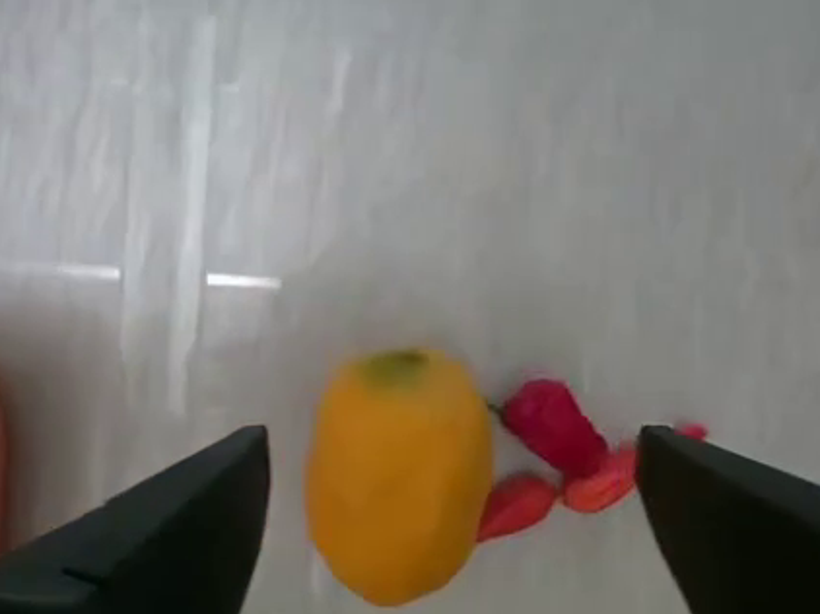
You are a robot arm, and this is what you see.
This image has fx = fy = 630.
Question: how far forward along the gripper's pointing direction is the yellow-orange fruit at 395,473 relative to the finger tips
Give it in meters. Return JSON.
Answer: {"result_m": 0.046}

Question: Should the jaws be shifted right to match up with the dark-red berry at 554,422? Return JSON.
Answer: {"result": true}

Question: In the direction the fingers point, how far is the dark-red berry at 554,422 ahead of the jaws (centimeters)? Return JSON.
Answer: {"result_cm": 9.2}

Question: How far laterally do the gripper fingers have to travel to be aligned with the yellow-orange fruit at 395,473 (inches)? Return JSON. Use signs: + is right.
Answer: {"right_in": -0.4}

